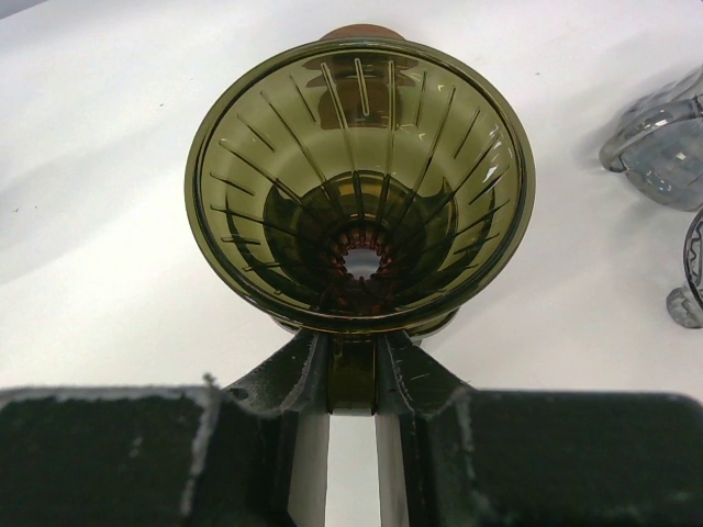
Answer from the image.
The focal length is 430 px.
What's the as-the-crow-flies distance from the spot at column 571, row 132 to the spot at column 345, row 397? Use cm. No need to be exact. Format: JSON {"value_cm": 35}
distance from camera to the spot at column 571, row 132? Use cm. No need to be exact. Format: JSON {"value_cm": 37}
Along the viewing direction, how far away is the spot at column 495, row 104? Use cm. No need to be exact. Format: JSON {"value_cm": 14}
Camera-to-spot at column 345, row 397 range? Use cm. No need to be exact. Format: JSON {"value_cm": 11}
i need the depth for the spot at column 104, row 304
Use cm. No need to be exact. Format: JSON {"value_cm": 34}
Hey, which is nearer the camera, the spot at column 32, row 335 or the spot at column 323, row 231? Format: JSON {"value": "spot at column 323, row 231"}
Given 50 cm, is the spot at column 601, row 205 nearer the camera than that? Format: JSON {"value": true}
